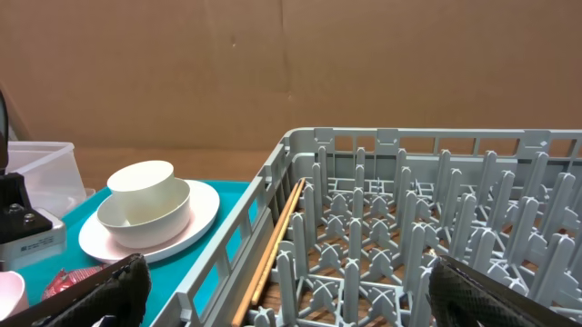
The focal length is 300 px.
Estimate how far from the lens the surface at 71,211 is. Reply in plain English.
The distance from the camera to the surface at 71,211 is 45.5 centimetres.
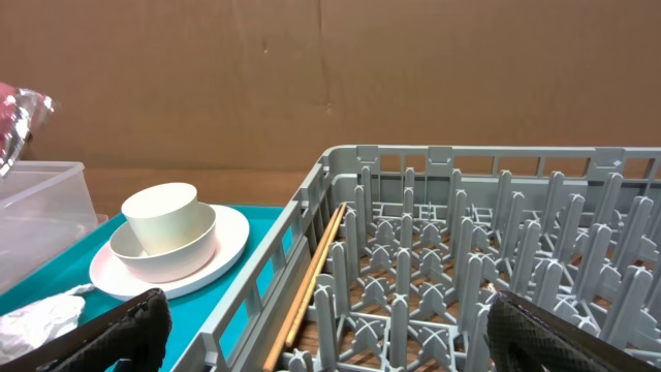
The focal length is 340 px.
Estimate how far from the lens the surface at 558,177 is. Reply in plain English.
The distance from the camera to the surface at 558,177 is 35.8 centimetres.
